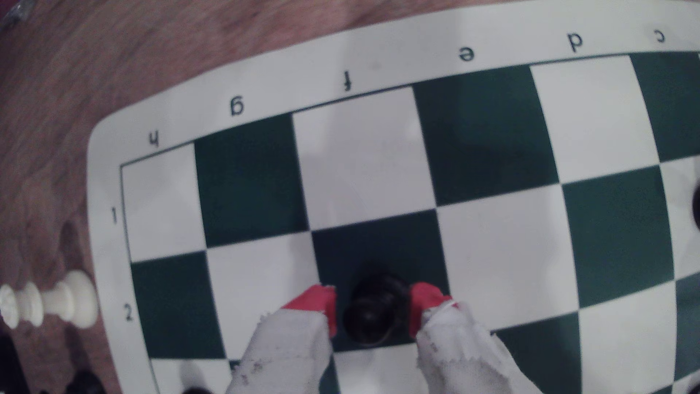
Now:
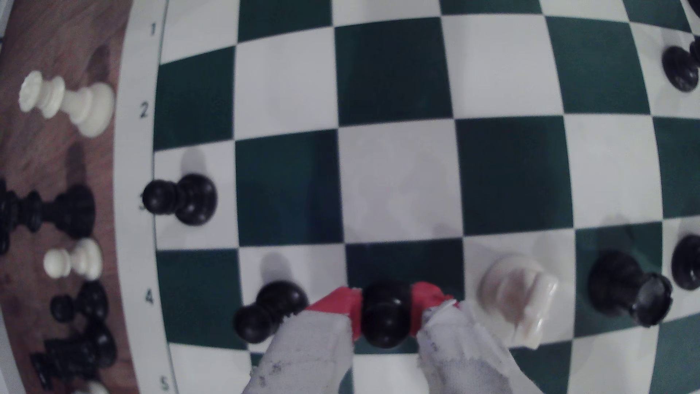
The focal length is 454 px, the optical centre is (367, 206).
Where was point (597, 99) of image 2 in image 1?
[617, 282]
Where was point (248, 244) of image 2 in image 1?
out of view
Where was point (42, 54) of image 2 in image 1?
[13, 211]
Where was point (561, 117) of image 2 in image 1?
[576, 313]
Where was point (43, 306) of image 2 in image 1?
out of view
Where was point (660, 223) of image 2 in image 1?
[669, 385]
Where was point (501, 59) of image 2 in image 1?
[509, 258]
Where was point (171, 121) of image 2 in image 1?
[159, 330]
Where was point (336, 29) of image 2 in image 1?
[314, 235]
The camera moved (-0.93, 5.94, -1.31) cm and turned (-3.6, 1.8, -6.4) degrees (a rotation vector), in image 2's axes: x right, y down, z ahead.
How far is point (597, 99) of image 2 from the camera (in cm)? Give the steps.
Same point in image 1: (617, 282)
Lens distortion: too large to triangulate
Estimated depth ≈ 13.0 cm
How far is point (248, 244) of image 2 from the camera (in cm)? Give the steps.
Same point in image 1: out of view, so can't triangulate
Estimated depth ≈ 14.7 cm
